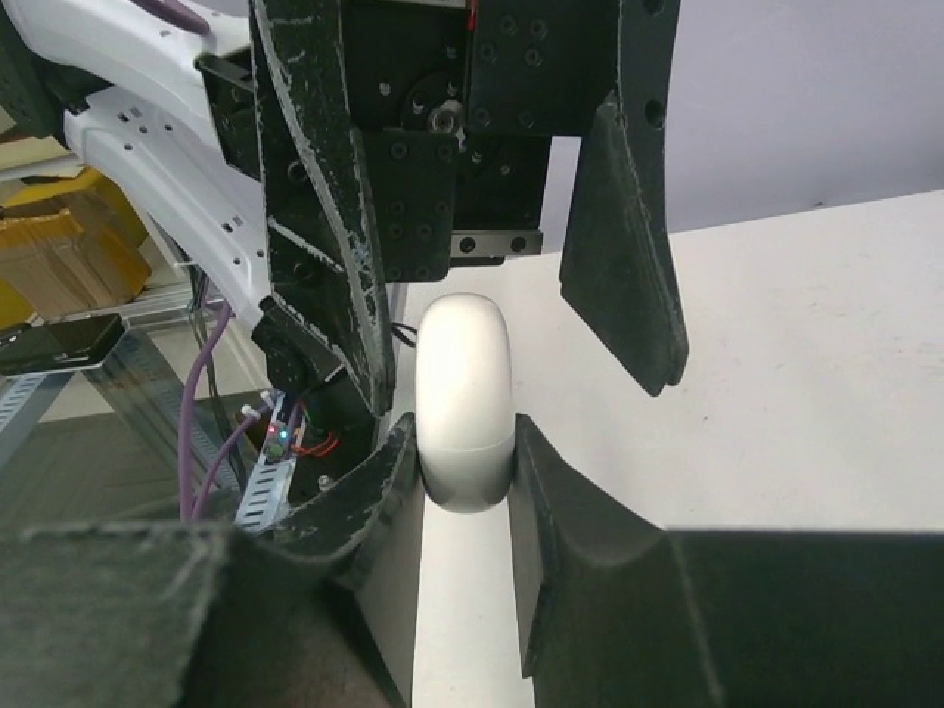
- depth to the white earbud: 0.116 m
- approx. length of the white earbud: 0.046 m
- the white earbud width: 0.019 m
